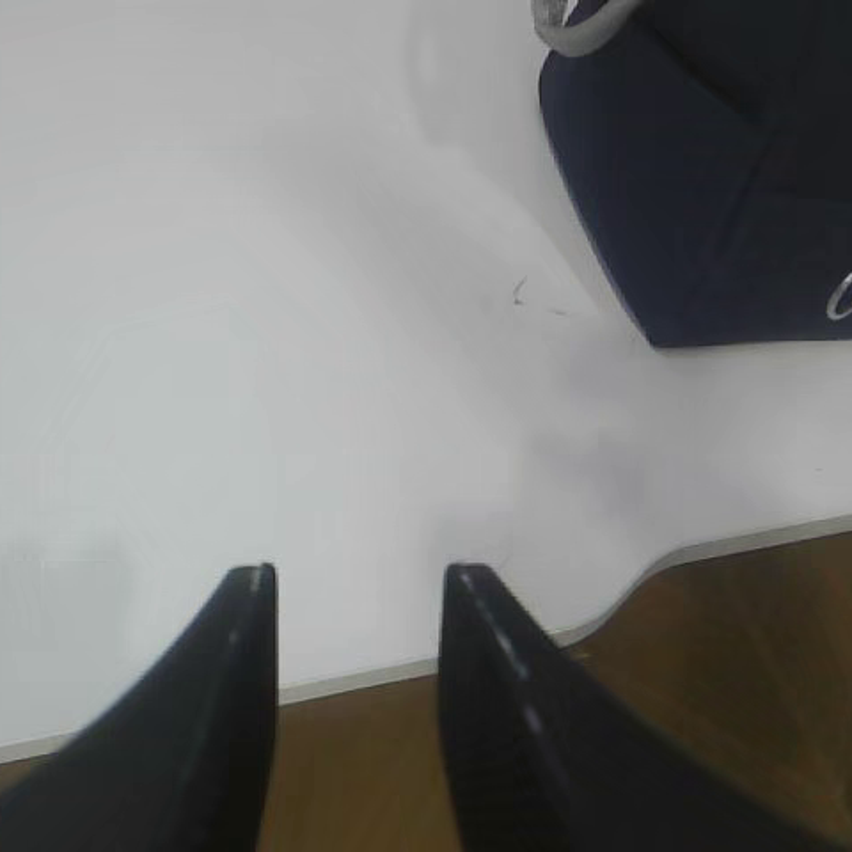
[request] How far is the bag at (730, 134) from the end of the gripper fingers in meters? Number only.
[reply] 0.289
[request] How far is the grey strap at (581, 39) from the end of the gripper fingers in meters? Number only.
[reply] 0.344
